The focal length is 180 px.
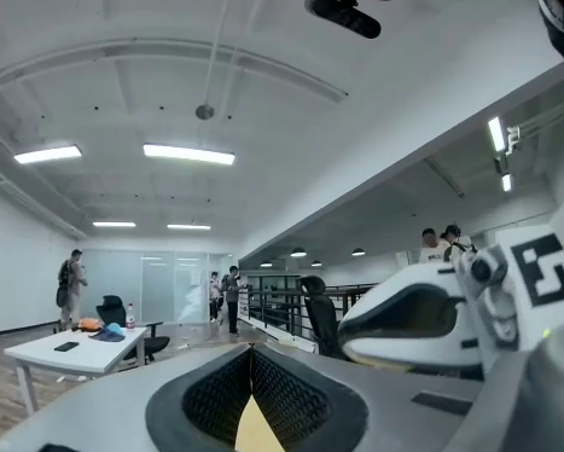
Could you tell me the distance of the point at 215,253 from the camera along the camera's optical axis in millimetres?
5374

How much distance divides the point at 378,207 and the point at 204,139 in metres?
5.295

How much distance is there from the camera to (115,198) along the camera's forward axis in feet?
13.576

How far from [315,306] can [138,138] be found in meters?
3.849

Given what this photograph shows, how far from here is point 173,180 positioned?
4044 millimetres

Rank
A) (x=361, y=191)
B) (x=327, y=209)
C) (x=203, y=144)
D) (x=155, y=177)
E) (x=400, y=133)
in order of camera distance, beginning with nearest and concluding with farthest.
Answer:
1. (x=400, y=133)
2. (x=361, y=191)
3. (x=327, y=209)
4. (x=203, y=144)
5. (x=155, y=177)

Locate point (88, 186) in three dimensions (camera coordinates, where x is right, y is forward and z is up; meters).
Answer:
(-5.028, 3.298, 1.302)

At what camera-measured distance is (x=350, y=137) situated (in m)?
2.282

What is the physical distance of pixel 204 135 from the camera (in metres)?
2.994

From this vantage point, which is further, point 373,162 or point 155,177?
point 155,177

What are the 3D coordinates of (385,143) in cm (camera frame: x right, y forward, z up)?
(110.9, 183.1, 89.1)

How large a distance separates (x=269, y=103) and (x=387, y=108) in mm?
1635

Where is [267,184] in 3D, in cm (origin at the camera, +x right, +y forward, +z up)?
(-33.9, 449.4, 102.8)

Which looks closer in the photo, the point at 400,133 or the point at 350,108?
the point at 400,133

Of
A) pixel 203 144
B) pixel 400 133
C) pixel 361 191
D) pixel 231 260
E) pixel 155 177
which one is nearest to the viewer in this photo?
pixel 400 133

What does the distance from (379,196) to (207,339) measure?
5.970 metres

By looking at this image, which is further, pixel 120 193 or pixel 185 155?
pixel 120 193

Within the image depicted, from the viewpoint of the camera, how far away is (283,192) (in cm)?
376.2

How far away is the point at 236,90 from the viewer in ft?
7.559

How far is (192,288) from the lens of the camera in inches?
186.33

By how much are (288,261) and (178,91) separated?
20.605ft

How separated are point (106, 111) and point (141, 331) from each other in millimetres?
3265

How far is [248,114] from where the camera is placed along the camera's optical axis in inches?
107.91
